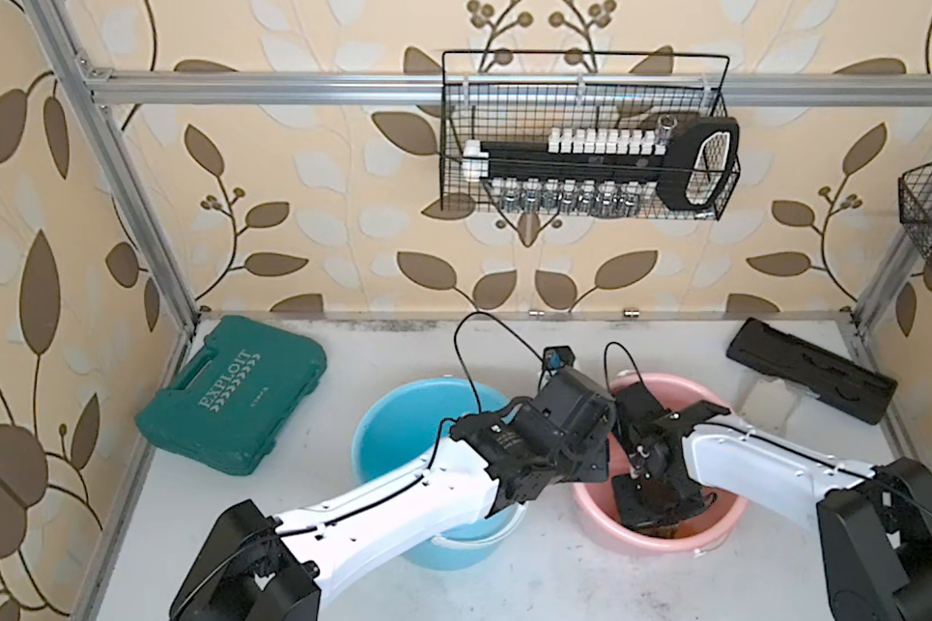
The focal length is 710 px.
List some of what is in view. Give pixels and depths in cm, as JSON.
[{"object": "green tool case", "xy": [230, 401], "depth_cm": 104.4}, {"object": "clear bag with white part", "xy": [769, 403], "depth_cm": 107.4}, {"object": "black plastic tray", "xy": [863, 393], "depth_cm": 109.3}, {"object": "black socket set holder", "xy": [684, 164], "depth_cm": 84.6}]
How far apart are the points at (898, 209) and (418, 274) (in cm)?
70.4
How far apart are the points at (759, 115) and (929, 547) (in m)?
0.671
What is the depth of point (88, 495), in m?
0.982
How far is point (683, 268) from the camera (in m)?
1.187
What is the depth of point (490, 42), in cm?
90.6
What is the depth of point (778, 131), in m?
0.994
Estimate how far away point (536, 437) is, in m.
0.649
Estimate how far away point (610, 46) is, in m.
0.910
